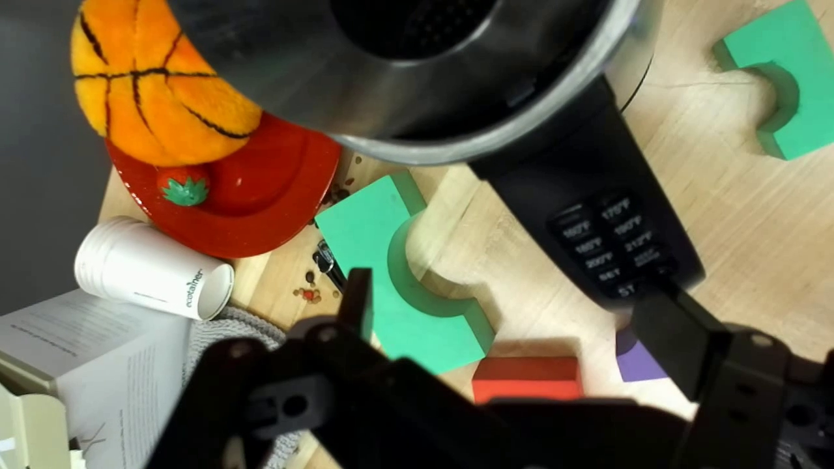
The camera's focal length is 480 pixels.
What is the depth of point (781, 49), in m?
0.249
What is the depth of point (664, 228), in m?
0.141
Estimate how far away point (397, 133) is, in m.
0.139
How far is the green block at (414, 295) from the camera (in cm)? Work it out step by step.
Real size ≈ 15.2 cm
Edges: (359, 190), (453, 368)
Apparent size = √((453 - 359)² + (368 - 190)²) = 201 px
Depth = focal length × real size / apparent size = 480 × 15.2 / 201 = 36.3 cm
